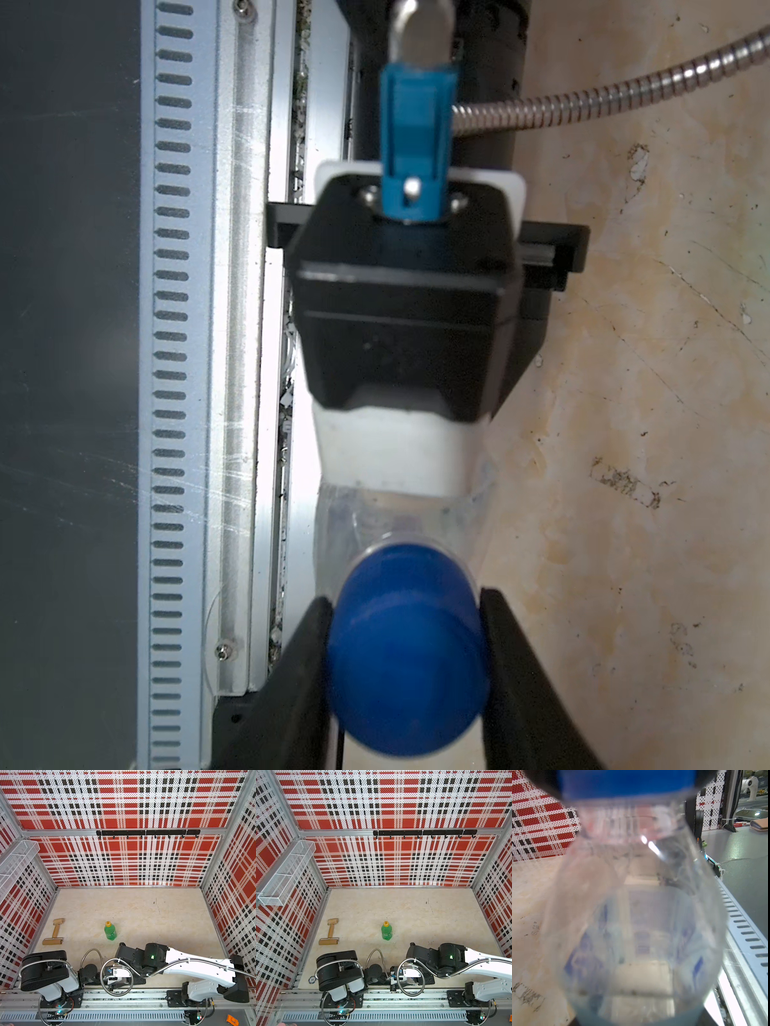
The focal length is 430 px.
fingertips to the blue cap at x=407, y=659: 21 mm
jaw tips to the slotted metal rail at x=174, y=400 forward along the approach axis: 162 mm
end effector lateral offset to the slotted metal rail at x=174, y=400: left by 141 mm
